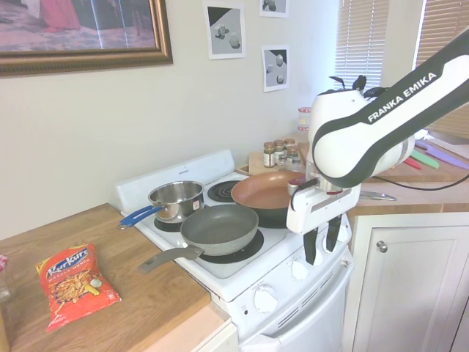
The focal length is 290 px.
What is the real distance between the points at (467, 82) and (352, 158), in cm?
14.1
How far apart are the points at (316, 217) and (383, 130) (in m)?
0.241
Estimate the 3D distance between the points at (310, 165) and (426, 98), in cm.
24.6
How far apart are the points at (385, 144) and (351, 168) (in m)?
0.052
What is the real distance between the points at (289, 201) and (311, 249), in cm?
13.0
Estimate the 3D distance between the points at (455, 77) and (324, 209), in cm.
31.6
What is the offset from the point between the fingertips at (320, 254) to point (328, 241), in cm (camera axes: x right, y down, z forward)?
2.1, -2.5, 1.1
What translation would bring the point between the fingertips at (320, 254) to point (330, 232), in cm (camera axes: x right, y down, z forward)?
2.3, -4.8, 0.1
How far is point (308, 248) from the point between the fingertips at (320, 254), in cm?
5.4
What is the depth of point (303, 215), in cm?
52.4
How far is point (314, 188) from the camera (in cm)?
54.6
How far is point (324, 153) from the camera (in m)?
0.411
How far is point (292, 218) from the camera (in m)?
0.535
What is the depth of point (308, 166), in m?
0.556
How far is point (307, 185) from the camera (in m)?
0.530
